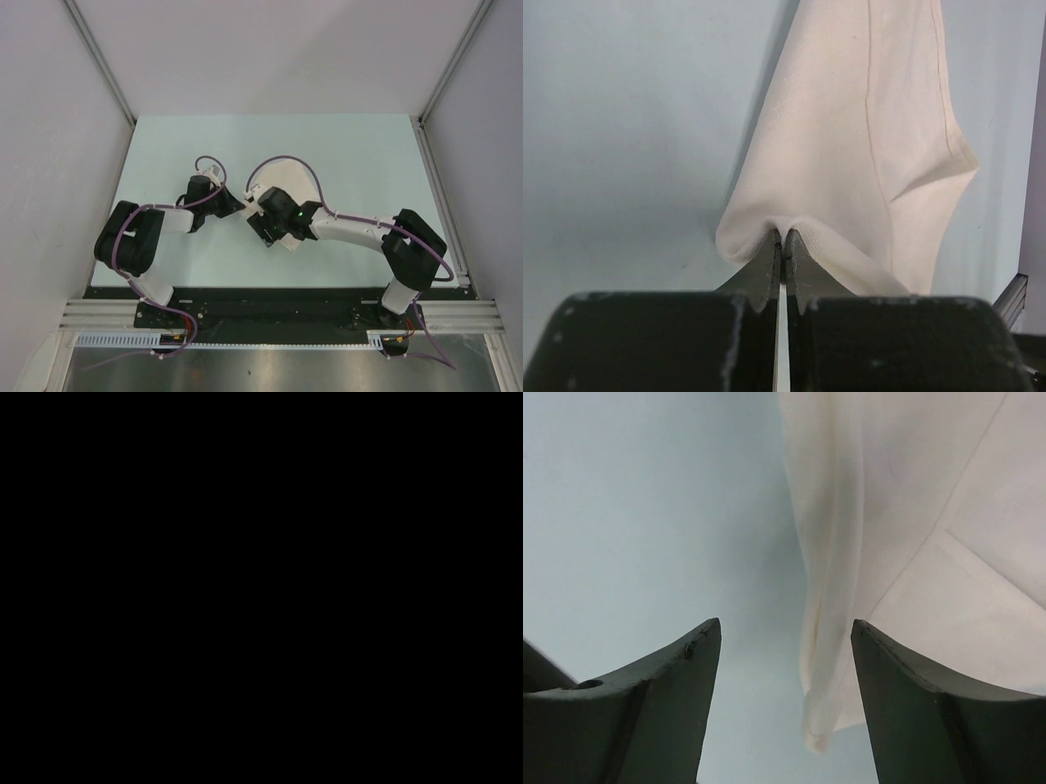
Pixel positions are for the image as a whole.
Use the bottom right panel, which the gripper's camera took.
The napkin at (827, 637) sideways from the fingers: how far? Right by 1 inch
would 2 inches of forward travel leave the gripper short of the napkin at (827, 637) No
